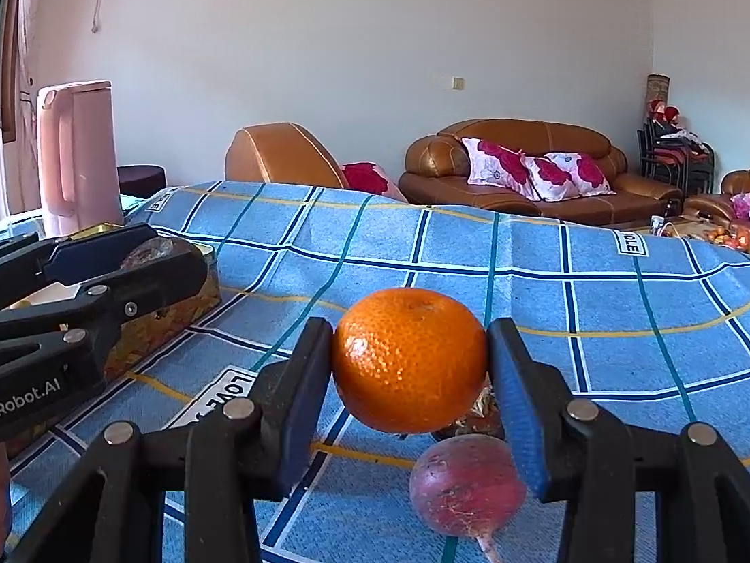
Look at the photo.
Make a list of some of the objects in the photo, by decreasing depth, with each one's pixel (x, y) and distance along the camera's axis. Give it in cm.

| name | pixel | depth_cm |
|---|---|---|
| pink floral pillow | [585, 173] | 281.9 |
| brown leather sofa | [436, 172] | 263.5 |
| pink floral pillow | [551, 182] | 256.6 |
| pink floral pillow | [491, 163] | 249.8 |
| pink floral pillow | [368, 177] | 211.0 |
| brown leather sofa | [278, 153] | 144.5 |
| pink thermos jug | [79, 187] | 43.9 |

